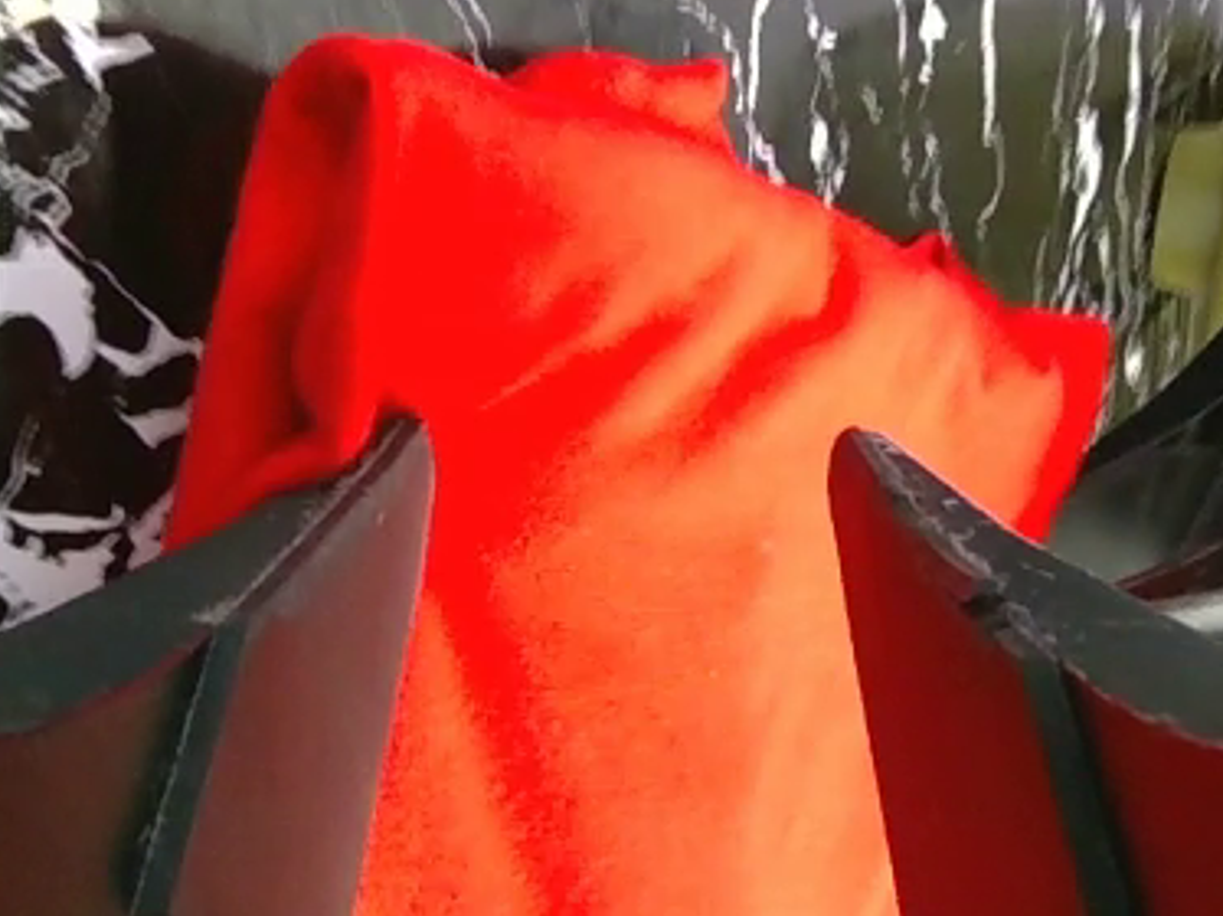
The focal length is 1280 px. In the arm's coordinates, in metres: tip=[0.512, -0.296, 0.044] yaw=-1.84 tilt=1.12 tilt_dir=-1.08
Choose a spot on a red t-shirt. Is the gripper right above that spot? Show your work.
Red t-shirt: pixel (632, 341)
Spot straight below the gripper: (551, 436)
Error right in the image ≈ 0.015 m
Error up in the image ≈ 0.009 m
Image right, in the arm's axes = (cos(yaw), sin(yaw)) = (cos(-1.84), sin(-1.84)) = (-0.266, -0.964)
Image up, in the arm's axes = (-sin(yaw), cos(yaw)) = (0.964, -0.266)
Move = error right · image right + error up · image up = 0.015 · (-0.266, -0.964) + 0.009 · (0.964, -0.266) = (0.005, -0.017) m
Goal = tip + move = (0.512, -0.296) + (0.005, -0.017) = (0.517, -0.313) m
Length of the move = √(0.005² + (-0.017)²) = 0.018 m
Lined up (within 0.02 m)? 0.018 < 0.02, so yes
